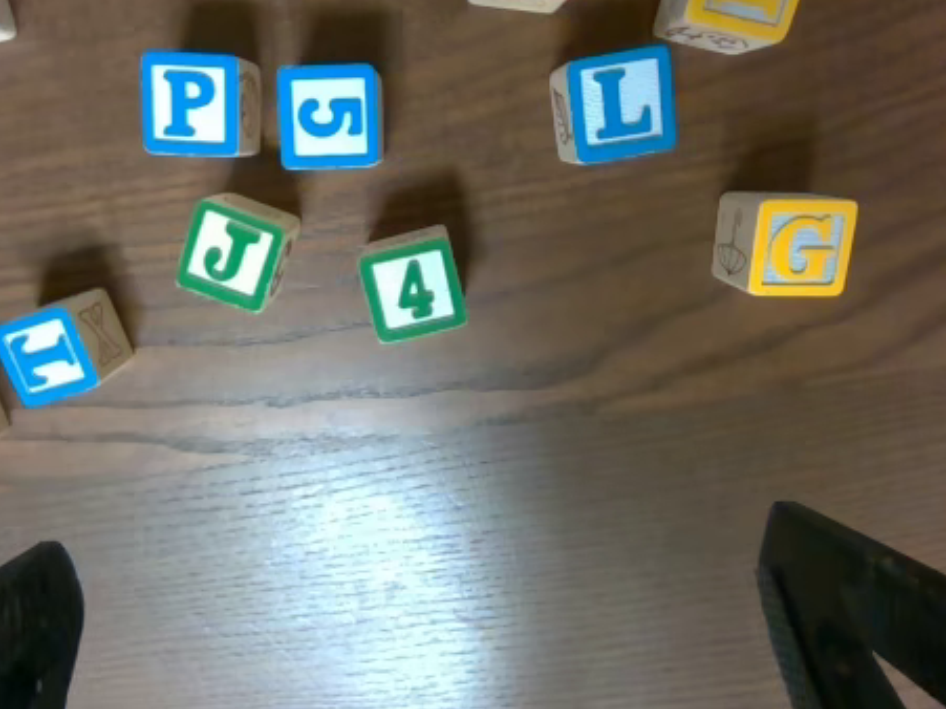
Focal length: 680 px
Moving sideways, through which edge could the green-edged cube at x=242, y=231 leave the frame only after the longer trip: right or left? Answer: right
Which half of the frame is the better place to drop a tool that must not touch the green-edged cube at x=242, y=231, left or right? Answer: right
